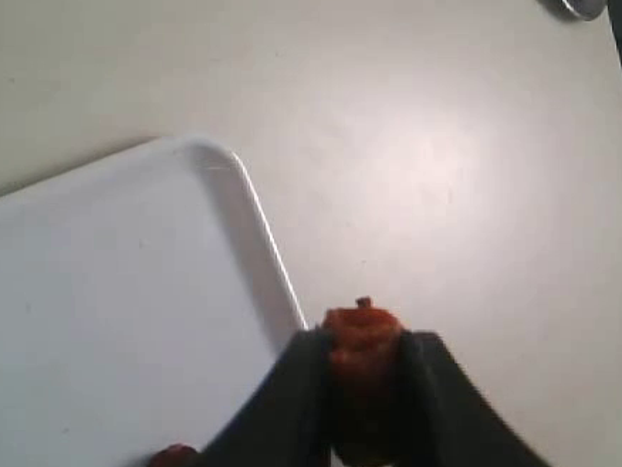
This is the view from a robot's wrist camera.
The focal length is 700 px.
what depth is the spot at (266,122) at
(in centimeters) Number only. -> 36.9
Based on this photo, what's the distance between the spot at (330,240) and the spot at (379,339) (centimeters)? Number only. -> 28.1
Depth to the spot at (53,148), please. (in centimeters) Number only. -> 28.9
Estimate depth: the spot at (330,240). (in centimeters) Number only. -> 39.5
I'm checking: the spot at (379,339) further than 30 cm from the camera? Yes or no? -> no
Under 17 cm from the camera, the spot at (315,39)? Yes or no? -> no
